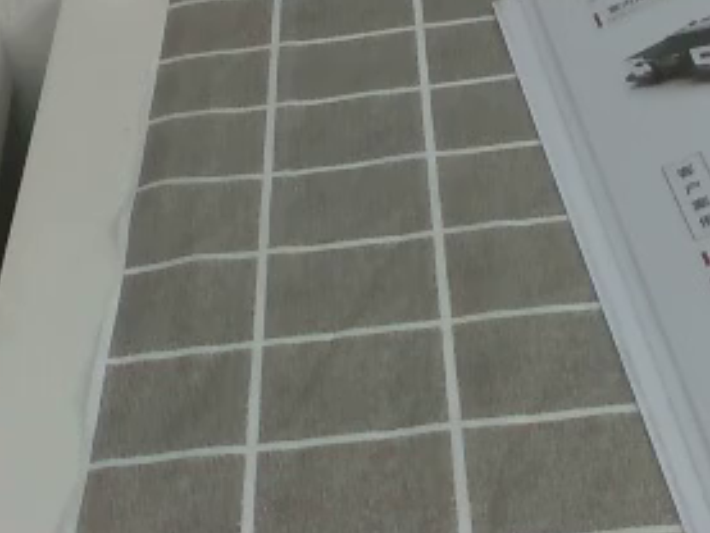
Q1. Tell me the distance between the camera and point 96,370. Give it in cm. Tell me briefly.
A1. Depth: 40.8 cm.

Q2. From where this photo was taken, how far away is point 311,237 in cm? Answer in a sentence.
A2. It's about 44.1 cm away.

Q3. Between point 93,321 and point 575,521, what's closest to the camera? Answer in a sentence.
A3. It looks like point 575,521 is nearer.

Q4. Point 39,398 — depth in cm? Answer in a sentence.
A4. The camera is 40.3 cm from point 39,398.

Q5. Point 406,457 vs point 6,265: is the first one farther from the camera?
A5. nope

